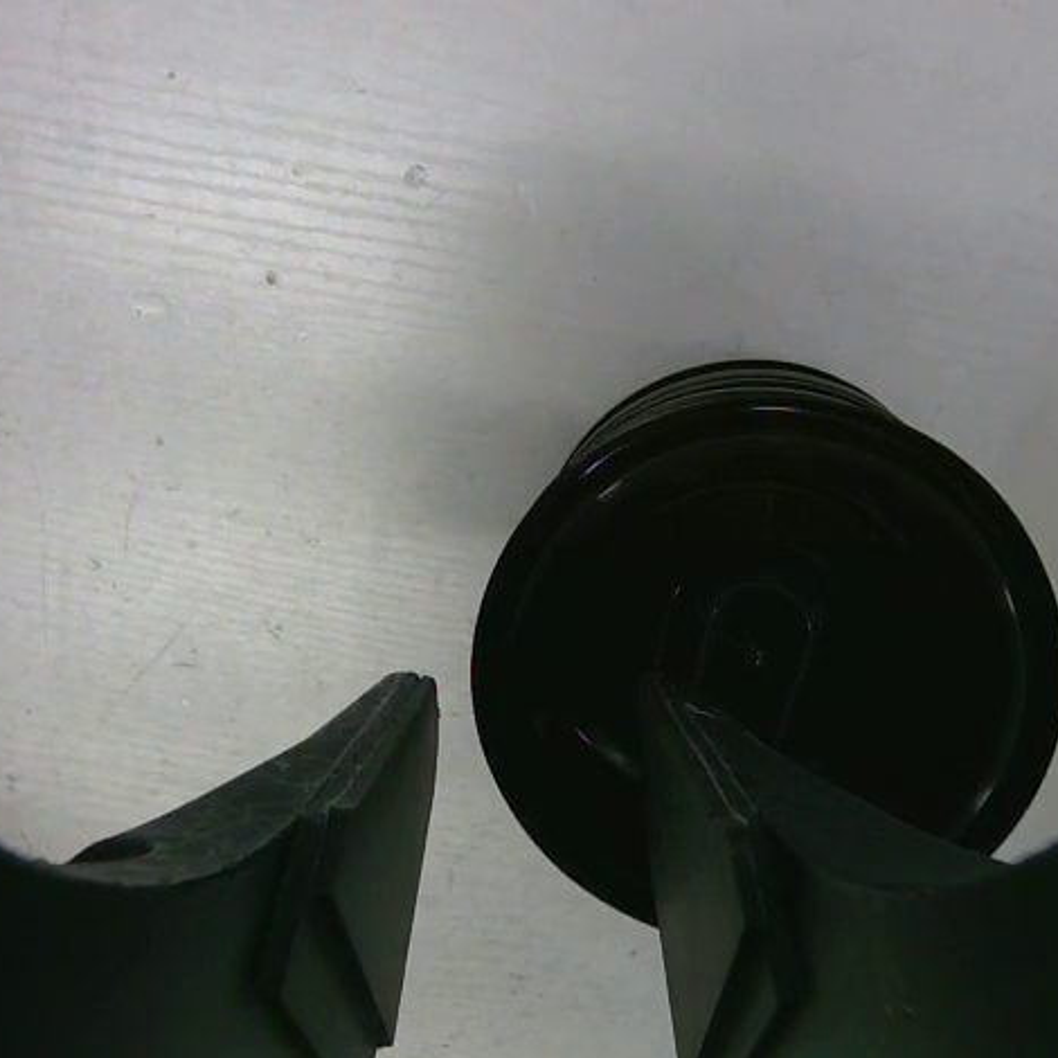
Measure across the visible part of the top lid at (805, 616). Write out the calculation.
Physical size ≈ 9.1 cm
Edge pixels: (470, 689), (1042, 566)
Size in the image = √((1042 − 470)² + (689 − 566)²) = 585 px
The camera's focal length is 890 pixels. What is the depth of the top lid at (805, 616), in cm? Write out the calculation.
Distance from the camera = focal length × physical size ÷ size in the image = 890 × 9.1 ÷ 585 = 13.8 cm
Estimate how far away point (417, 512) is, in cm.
21.2
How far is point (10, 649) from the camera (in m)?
0.219
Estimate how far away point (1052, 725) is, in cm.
14.2
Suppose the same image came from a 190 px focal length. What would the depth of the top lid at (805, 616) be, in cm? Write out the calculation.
Distance from the camera = focal length × physical size ÷ size in the image = 190 × 9.1 ÷ 585 = 3.0 cm
